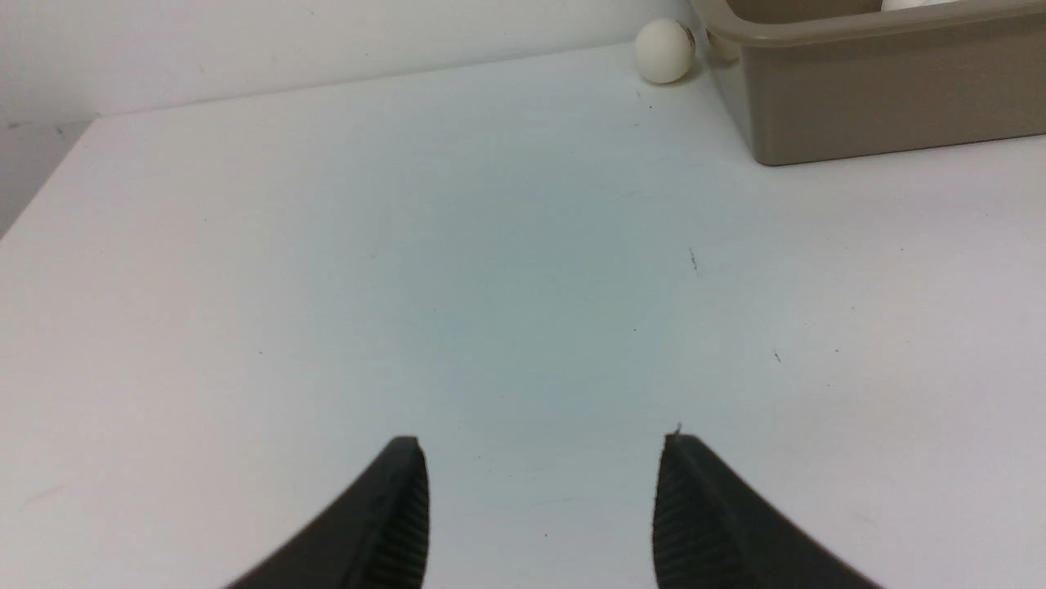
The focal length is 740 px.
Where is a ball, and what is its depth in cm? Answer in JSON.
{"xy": [666, 38], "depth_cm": 49.0}
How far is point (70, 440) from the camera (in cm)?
33.0
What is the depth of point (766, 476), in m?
0.274
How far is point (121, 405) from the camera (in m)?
0.342
